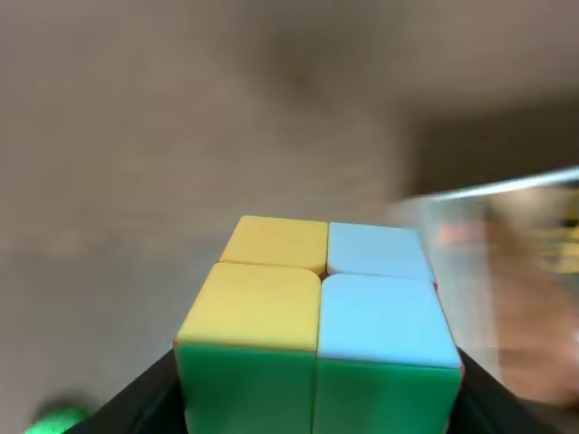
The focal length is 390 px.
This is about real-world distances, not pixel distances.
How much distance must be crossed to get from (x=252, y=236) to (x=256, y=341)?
0.114 ft

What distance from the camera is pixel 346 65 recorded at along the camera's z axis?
0.299m

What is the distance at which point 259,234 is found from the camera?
3.83 inches

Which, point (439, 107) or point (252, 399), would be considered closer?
point (252, 399)

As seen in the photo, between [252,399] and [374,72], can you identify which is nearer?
[252,399]

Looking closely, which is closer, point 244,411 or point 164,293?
point 244,411

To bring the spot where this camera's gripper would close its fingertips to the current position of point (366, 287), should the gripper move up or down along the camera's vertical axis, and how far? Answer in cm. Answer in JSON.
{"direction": "up", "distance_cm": 1.9}

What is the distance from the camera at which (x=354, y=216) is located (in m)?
0.300

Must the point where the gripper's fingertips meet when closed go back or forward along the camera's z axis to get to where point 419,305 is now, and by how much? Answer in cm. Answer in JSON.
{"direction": "back", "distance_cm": 1.9}

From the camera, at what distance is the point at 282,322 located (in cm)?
7.0

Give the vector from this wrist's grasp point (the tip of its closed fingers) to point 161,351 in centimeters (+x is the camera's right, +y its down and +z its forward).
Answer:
(-10.1, 6.9, 20.7)

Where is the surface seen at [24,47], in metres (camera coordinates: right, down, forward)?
(-0.198, -0.127, 0.300)

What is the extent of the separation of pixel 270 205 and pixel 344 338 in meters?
0.236

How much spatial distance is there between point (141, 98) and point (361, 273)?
10.61 inches

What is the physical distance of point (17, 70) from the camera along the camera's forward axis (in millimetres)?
301

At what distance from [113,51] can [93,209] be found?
0.120m

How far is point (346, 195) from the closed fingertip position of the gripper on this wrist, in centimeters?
21.5

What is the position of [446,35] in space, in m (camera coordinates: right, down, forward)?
(0.123, -0.142, 0.298)

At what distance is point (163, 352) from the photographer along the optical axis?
30.2 centimetres

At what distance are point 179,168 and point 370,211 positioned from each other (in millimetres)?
150

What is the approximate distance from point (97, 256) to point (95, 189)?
50 millimetres

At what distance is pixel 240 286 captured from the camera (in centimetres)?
7.9

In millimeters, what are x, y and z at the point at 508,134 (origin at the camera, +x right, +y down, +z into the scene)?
(173, -65, 299)

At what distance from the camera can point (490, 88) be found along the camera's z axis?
11.77 inches

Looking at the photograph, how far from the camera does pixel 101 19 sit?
300 mm
